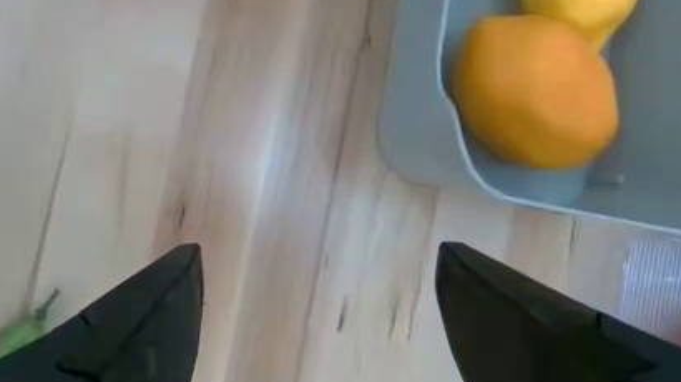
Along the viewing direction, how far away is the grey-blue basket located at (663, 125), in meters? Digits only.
0.275
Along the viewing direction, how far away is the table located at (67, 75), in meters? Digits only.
0.213
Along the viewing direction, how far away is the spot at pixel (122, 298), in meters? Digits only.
0.076
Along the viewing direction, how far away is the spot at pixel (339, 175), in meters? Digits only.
0.258
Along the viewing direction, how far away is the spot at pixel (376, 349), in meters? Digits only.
0.267
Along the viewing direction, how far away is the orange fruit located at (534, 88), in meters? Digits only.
0.231
